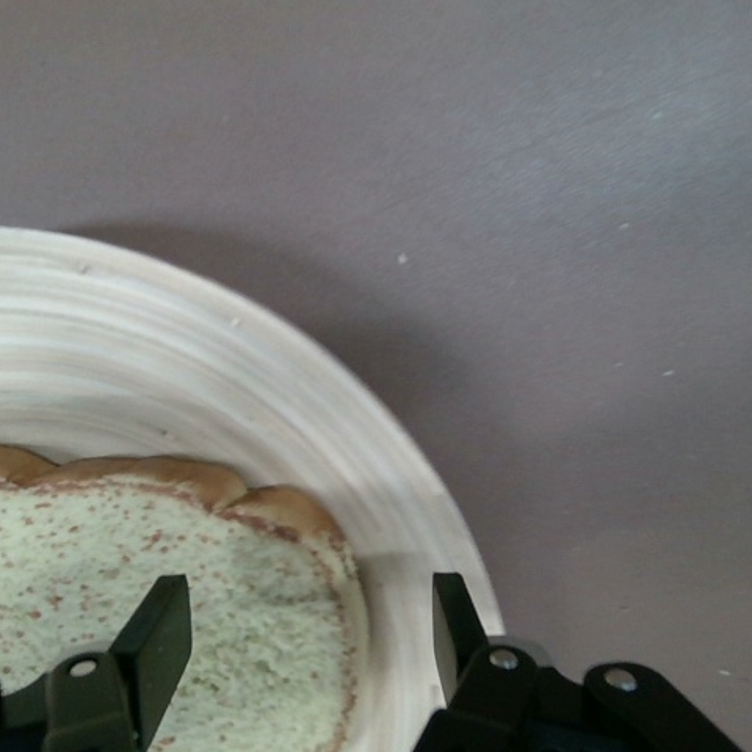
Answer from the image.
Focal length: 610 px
Keeping the gripper fixed, which way in the image must the bread located at column 82, row 564 be moved to line up with it: left or right?
right

is the plate located at column 82, row 329 on the right or left of the robot hand in this shot?
left

In the displayed image, does the bread located at column 82, row 564 lie down or up relative to the plate located at column 82, row 329?
down

